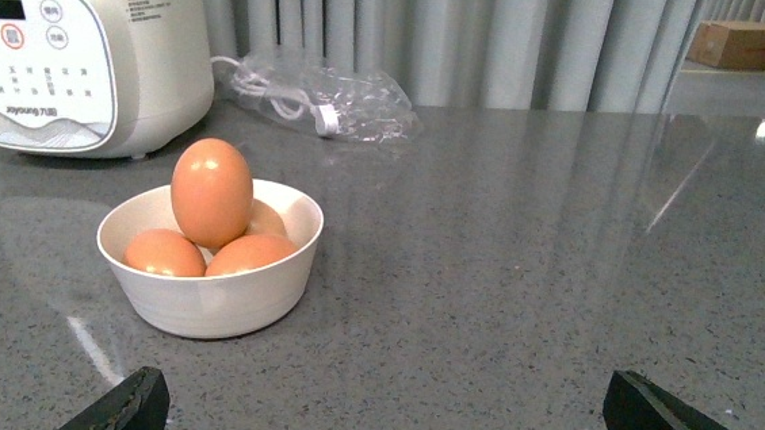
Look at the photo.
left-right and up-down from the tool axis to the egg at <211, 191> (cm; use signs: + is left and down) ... +6.9, +3.5
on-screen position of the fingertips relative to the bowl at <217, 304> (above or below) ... below
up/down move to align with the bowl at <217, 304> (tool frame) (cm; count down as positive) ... +7.5
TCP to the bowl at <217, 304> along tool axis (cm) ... 13.4
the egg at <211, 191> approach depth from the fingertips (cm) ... 17.7
